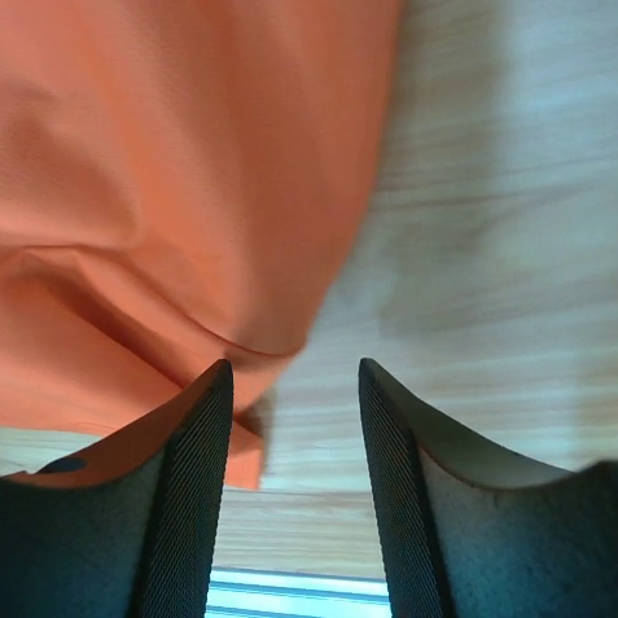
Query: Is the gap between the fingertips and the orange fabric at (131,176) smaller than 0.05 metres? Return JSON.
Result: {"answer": false}
